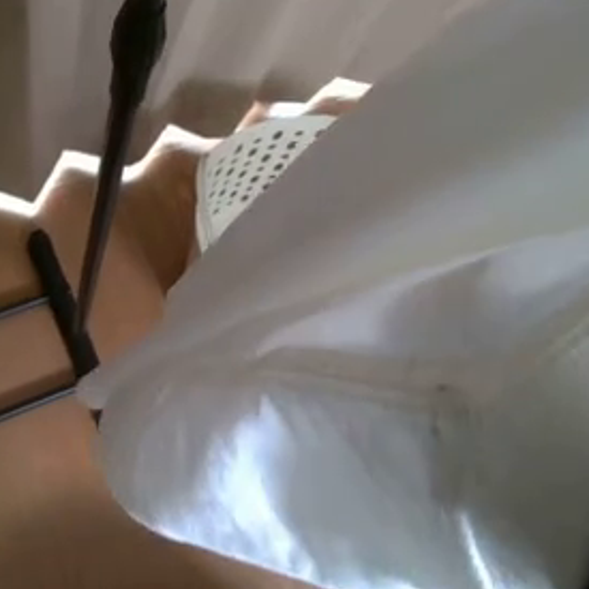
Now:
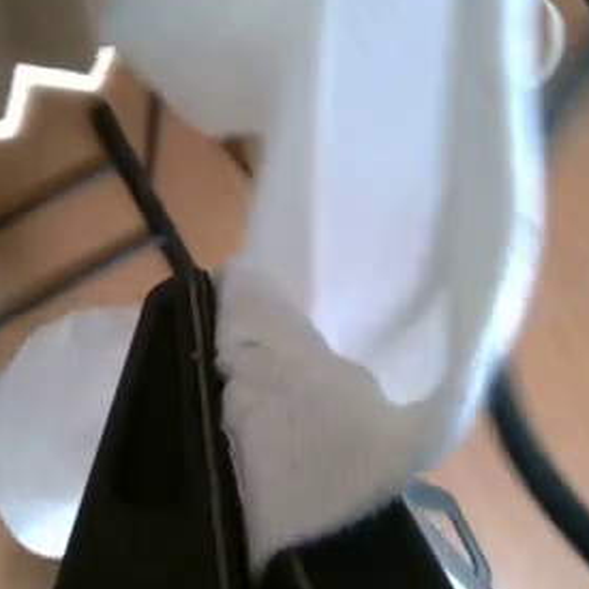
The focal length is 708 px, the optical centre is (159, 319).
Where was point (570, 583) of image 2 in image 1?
out of view
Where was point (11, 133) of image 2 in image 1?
out of view
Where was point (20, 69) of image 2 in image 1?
out of view
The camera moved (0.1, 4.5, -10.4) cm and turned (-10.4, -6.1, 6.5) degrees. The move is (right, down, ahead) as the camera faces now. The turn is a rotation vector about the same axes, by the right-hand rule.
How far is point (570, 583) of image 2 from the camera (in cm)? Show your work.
Match in image 1: out of view, so can't triangulate
Depth ≈ 126.9 cm
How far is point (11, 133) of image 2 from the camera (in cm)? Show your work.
Match in image 1: out of view, so can't triangulate
Depth ≈ 134.2 cm
